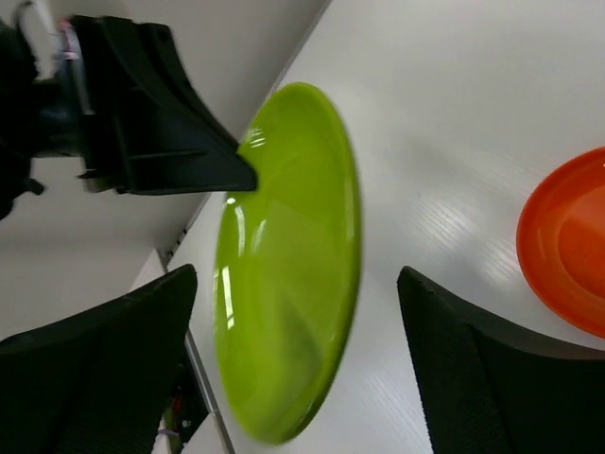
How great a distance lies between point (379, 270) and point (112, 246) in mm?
586

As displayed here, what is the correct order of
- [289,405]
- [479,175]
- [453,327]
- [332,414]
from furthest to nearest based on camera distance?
[332,414]
[479,175]
[289,405]
[453,327]

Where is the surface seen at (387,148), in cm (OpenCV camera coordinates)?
(9.3, -9.2, 45.2)

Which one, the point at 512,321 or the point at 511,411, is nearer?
the point at 511,411

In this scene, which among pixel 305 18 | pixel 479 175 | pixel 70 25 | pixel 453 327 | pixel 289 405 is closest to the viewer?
pixel 453 327

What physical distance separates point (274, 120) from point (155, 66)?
95 millimetres

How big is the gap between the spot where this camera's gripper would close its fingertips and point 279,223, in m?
0.05

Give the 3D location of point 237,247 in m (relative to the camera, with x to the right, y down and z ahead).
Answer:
(-0.043, 0.014, 0.220)

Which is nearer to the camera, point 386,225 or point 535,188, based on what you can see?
point 535,188

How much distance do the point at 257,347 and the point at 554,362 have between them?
0.494 feet

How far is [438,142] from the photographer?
40.6 centimetres

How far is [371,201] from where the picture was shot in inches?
17.54

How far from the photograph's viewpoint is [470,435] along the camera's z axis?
0.08m

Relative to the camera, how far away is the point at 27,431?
0.207 feet

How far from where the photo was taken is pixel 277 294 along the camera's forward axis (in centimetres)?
18.2

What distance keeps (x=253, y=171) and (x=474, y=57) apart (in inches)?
12.76

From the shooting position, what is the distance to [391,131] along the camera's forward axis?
45.3cm

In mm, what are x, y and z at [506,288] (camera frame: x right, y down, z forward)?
(171, 56, 322)

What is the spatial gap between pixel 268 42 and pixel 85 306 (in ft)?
2.21

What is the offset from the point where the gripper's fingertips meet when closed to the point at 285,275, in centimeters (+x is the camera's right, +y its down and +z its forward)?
(-0.6, 0.6, 3.1)

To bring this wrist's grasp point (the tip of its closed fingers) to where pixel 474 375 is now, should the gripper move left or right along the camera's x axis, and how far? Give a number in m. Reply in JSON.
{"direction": "right", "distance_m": 0.039}

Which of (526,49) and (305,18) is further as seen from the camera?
(305,18)

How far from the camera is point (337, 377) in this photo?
41.5 centimetres

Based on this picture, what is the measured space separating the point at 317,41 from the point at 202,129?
47.4 cm

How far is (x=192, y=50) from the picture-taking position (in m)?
0.61

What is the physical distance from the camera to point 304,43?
642mm

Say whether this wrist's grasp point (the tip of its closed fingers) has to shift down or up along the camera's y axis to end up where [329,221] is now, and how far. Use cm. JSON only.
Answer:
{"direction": "up", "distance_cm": 2.0}
